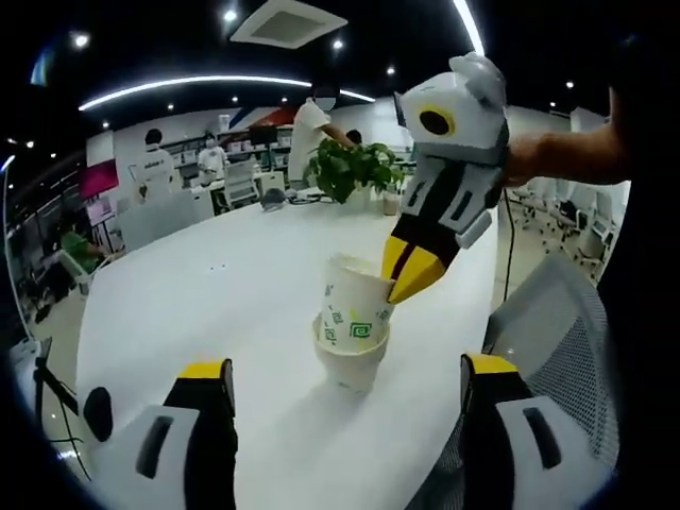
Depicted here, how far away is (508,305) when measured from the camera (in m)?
0.306

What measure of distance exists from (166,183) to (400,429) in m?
2.464

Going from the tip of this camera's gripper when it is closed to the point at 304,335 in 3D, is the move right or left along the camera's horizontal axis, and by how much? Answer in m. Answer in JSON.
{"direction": "left", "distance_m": 0.061}

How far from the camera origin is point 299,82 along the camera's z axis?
3.590 m

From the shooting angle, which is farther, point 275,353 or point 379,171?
point 379,171

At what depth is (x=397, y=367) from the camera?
0.892 feet

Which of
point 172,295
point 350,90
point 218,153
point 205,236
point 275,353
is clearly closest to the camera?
point 275,353

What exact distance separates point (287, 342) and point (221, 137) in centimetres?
542.2

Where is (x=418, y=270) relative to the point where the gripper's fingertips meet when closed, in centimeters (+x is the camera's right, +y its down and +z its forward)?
(5.3, -3.9, 2.7)

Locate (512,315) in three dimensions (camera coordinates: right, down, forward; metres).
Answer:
(0.280, 0.101, 0.290)

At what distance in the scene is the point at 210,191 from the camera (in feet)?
8.176

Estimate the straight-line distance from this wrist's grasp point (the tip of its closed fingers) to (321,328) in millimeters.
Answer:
74

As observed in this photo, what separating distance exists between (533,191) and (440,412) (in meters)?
4.930

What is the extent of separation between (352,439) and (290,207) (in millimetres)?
997

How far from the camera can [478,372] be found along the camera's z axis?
3.10 inches

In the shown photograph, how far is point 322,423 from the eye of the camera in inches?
8.00

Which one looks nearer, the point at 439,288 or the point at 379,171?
the point at 439,288

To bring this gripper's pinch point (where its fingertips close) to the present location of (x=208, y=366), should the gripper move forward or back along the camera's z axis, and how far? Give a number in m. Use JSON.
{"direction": "back", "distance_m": 0.044}

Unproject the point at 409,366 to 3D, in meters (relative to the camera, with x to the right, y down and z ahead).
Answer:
(0.088, 0.152, 0.271)

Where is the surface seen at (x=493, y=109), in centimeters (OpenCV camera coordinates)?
(10.4, -10.2, 10.7)

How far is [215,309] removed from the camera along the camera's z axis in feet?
1.261

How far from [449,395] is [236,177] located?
10.208 ft

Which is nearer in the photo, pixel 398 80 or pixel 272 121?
pixel 398 80

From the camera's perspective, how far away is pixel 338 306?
173 mm

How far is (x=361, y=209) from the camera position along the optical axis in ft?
2.984

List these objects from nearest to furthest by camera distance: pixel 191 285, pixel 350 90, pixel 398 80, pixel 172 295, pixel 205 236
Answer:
pixel 172 295 → pixel 191 285 → pixel 205 236 → pixel 398 80 → pixel 350 90

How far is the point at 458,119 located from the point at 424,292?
352mm
